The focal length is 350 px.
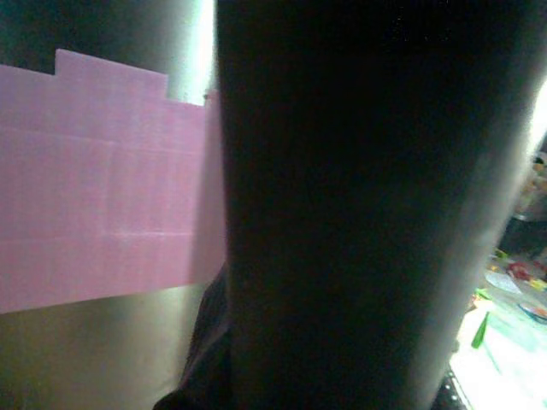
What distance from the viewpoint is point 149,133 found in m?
0.570

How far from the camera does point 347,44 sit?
4.4 cm

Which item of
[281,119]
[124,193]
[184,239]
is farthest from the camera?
[184,239]

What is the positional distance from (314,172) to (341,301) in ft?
0.074

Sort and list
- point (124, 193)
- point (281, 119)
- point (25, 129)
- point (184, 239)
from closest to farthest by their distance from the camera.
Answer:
point (281, 119), point (25, 129), point (124, 193), point (184, 239)

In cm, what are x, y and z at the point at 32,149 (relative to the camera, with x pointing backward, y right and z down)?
(-49.3, -34.4, -7.2)

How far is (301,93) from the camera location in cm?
4.6

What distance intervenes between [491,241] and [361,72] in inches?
1.46

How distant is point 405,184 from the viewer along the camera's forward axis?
5.1 centimetres

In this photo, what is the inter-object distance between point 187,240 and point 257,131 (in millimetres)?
659

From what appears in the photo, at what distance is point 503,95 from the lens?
45 millimetres

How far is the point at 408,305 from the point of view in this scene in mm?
57

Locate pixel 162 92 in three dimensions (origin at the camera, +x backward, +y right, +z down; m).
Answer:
(-0.560, -0.180, -0.175)

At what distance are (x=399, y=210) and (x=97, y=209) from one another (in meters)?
0.600

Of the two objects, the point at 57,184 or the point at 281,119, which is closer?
the point at 281,119

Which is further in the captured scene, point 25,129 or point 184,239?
point 184,239

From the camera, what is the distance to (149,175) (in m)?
0.594

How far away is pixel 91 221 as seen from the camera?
56.7 cm

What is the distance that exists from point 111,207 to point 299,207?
592 millimetres

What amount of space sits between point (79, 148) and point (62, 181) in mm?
57

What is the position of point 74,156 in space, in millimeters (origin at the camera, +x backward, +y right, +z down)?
(-524, -302, -66)

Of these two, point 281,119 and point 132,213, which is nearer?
point 281,119

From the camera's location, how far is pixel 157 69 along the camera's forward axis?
545mm
